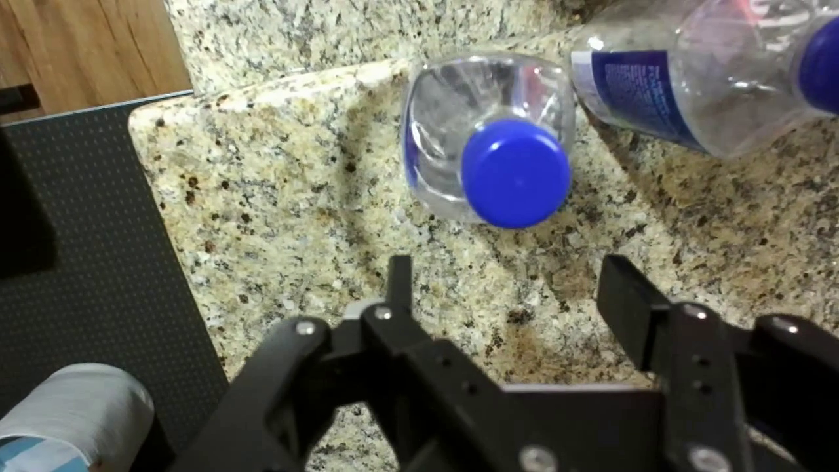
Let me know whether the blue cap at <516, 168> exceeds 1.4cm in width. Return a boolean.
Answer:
True
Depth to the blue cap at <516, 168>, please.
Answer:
~13.0cm.
